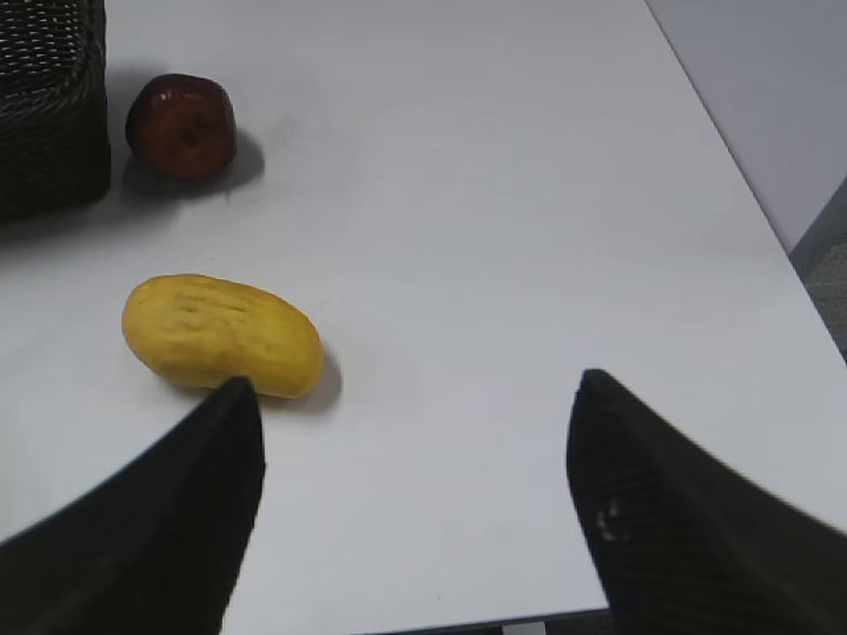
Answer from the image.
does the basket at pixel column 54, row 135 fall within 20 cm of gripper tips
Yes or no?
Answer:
No.
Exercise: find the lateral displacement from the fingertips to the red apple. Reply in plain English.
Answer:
Roughly 14.8 cm left.
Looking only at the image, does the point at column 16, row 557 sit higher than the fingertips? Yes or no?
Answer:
No.
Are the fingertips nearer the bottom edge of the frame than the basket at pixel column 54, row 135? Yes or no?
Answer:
Yes.
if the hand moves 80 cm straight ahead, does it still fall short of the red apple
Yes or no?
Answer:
No.
